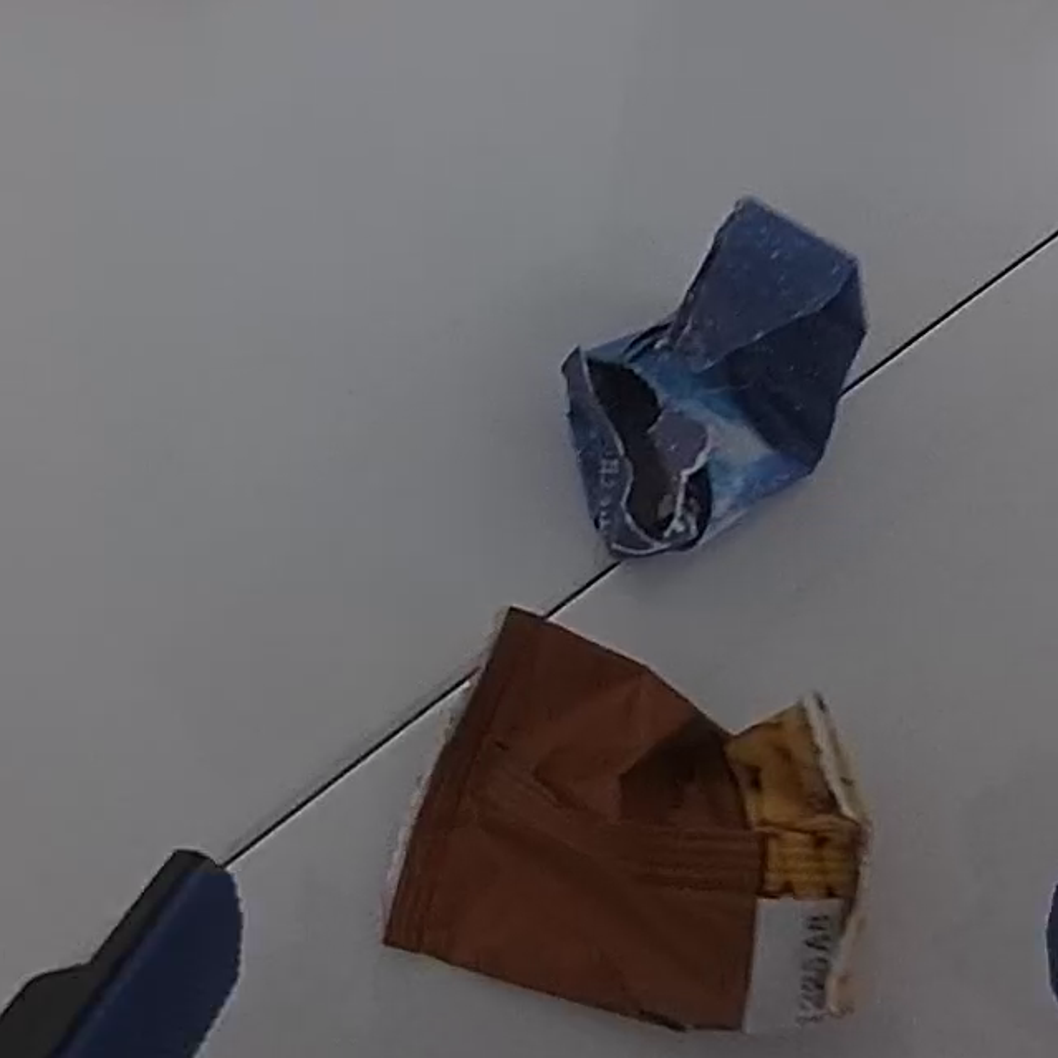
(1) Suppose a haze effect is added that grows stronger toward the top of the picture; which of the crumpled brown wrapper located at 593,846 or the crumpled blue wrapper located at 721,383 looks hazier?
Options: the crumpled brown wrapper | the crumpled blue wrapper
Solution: the crumpled blue wrapper
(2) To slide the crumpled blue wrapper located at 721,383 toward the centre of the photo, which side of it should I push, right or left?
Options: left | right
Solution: right
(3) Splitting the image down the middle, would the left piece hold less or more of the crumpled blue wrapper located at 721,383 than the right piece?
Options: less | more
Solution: less
